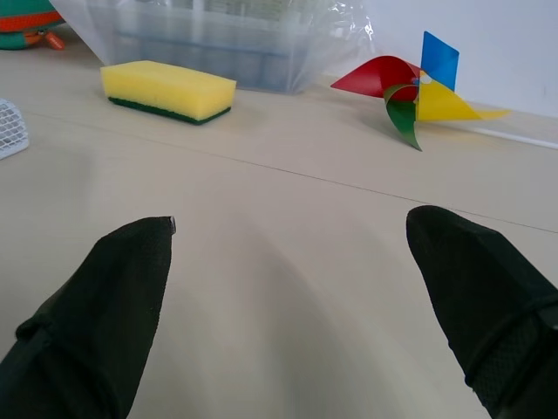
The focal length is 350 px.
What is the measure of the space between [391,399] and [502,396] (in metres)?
0.049

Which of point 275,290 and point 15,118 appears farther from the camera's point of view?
point 15,118

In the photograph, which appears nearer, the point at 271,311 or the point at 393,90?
the point at 271,311

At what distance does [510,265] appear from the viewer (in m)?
0.064

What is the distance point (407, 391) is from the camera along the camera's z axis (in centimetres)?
10.8

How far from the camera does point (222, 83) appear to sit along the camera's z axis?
30.7 centimetres

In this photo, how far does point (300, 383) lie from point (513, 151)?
36.4 cm

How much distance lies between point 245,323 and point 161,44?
0.362m

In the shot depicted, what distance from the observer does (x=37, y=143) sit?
0.235 m

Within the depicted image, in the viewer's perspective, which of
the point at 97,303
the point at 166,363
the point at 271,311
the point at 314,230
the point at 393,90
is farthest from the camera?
the point at 393,90

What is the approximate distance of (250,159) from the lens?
0.257 m

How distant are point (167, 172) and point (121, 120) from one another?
0.109 meters

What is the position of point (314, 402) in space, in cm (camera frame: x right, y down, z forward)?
(1.2, 5.9, 10.3)

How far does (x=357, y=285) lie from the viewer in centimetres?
14.7

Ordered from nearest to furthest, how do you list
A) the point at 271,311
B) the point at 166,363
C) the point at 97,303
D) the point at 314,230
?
the point at 97,303
the point at 166,363
the point at 271,311
the point at 314,230

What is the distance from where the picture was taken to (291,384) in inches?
4.25

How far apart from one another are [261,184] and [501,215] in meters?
0.165

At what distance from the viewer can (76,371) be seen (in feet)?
0.191

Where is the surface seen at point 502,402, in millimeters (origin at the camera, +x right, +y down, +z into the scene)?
(43, 36, 64)

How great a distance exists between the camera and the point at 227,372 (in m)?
0.109

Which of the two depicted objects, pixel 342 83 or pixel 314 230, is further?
pixel 342 83

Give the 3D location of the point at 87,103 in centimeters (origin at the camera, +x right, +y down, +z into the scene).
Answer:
(-17.9, -10.1, 32.6)

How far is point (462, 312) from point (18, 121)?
25.4cm
